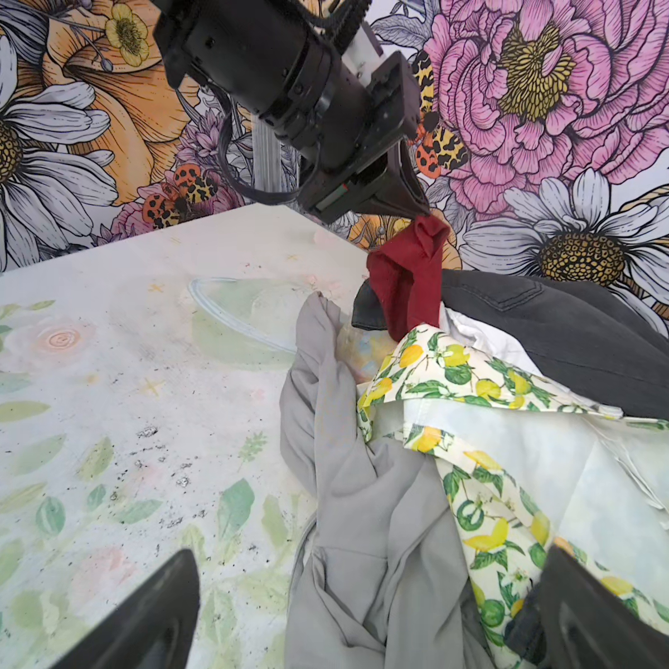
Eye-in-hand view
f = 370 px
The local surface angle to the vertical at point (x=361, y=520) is 51°.
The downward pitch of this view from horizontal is 40°.
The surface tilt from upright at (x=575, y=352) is 66°.
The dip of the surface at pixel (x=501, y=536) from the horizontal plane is 49°.
